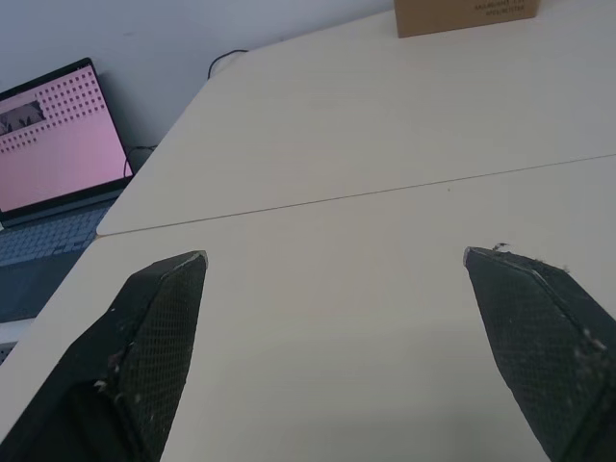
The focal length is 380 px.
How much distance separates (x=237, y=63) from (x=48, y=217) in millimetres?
468

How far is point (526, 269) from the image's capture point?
75mm

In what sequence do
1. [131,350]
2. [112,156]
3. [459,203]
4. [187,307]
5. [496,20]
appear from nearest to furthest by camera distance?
[131,350] → [187,307] → [459,203] → [496,20] → [112,156]

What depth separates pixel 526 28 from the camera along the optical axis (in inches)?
14.70

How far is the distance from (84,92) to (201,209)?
498 mm

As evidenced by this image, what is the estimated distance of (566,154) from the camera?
0.711 feet

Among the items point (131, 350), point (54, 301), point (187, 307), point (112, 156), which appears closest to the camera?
point (131, 350)

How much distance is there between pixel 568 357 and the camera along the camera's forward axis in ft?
0.206

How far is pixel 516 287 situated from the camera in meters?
0.077

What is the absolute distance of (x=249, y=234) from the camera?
0.260m

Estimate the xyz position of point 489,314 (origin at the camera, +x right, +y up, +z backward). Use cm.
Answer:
(4.2, -2.0, -8.8)

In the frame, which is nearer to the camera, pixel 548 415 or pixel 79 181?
pixel 548 415

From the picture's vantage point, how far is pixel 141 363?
2.47 inches

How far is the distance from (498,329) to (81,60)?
749 millimetres

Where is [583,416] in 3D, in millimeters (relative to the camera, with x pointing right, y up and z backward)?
(44, -30, -59)

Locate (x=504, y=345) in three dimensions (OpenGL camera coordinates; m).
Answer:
(0.042, -0.025, -0.081)

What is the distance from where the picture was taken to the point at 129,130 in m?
0.697

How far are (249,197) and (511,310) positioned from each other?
0.238 metres

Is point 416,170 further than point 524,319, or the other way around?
point 416,170

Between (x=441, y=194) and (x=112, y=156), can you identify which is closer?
(x=441, y=194)

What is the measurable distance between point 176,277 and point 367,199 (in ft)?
0.596

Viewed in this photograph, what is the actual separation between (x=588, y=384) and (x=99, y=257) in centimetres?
32.3

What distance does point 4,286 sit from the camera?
578 mm
